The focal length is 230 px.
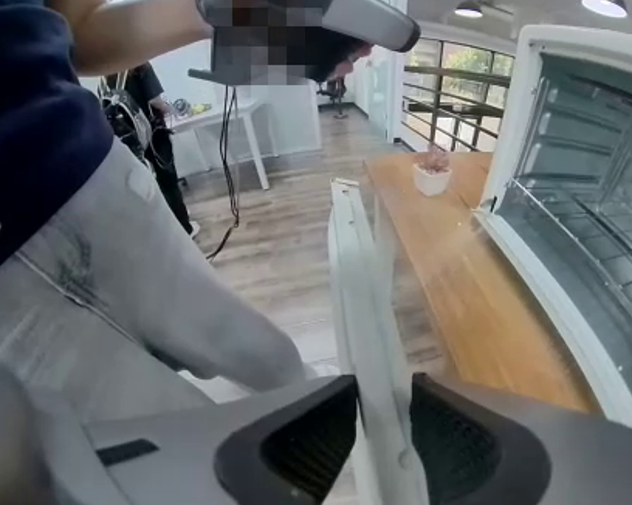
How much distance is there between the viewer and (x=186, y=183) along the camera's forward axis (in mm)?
2768

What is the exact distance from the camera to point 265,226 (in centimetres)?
179.2

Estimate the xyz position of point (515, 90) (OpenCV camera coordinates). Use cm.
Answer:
(20.3, -18.7, 16.8)

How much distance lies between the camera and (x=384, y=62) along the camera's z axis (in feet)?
8.406

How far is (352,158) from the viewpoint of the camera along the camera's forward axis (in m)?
2.561

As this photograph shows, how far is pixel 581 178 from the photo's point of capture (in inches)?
8.01

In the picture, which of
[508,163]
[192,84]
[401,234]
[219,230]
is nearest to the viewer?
[508,163]

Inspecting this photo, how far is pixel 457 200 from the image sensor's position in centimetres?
35.3

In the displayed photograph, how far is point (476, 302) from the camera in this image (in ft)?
0.689

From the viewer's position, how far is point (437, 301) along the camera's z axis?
224 millimetres

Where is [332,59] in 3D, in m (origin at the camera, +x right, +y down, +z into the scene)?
(0.004, -0.161, 0.169)

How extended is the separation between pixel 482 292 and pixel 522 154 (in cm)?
17.9

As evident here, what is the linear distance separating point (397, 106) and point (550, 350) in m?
3.418

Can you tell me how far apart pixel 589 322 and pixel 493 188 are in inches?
8.15

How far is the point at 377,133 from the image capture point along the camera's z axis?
3.239 meters

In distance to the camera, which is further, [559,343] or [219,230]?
[219,230]

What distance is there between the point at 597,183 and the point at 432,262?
335 mm

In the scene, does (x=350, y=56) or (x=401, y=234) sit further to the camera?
(x=401, y=234)

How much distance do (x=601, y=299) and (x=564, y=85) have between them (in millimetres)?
256

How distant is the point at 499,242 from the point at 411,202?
16.2cm

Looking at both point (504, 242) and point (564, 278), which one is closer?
point (564, 278)

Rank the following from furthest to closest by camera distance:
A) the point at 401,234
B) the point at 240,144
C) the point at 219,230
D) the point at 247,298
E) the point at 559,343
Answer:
the point at 240,144 > the point at 219,230 > the point at 247,298 > the point at 401,234 > the point at 559,343

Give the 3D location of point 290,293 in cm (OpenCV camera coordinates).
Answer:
(-14.0, 21.7, 127.2)
